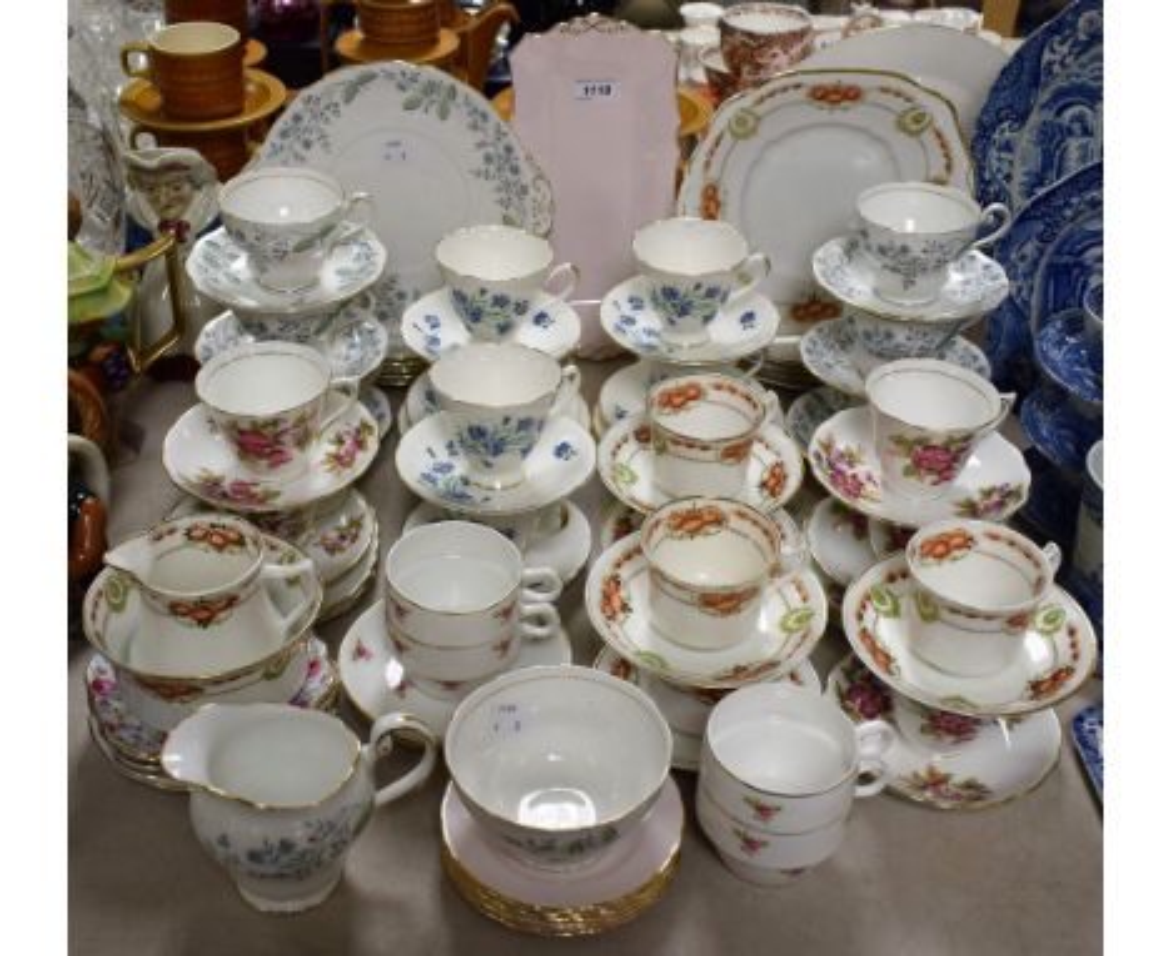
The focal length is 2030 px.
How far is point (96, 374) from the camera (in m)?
1.455
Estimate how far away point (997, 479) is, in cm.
136.9
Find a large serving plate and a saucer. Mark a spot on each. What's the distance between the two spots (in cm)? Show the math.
Large serving plate: pixel (411, 163), depth ≈ 153.5 cm
Saucer: pixel (153, 739), depth ≈ 125.2 cm
Difference across the image ≈ 42.1 cm
Depth difference = 153.5 - 125.2 = 28.3 cm
Straight-line distance = √(difference across the image² + depth difference²) = √(42.1² + 28.3²) = 50.7 cm
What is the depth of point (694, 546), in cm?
131.1
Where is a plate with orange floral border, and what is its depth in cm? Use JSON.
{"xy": [949, 691], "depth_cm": 124.0}
